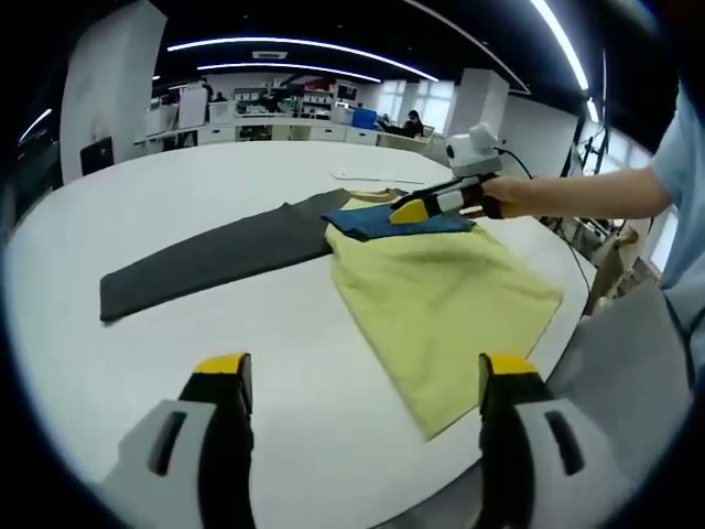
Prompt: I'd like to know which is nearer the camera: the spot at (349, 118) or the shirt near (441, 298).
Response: the shirt near (441, 298)

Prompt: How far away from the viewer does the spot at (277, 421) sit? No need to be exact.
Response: 5 inches

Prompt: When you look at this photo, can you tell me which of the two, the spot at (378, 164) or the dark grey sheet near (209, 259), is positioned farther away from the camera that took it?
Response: the spot at (378, 164)

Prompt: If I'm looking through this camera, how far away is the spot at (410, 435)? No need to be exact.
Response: 5 inches

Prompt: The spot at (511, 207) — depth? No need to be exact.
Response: 11 inches

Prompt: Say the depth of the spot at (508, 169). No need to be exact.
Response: 150 inches

